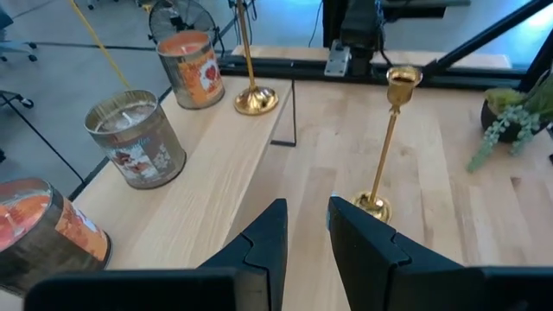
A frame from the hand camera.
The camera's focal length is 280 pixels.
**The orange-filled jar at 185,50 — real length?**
111 mm or so.

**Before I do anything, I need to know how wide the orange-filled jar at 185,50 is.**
72 mm wide.

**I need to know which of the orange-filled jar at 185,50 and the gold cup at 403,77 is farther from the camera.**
The orange-filled jar is the more distant one.

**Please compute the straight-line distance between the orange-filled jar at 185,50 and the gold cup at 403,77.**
285 mm or so.

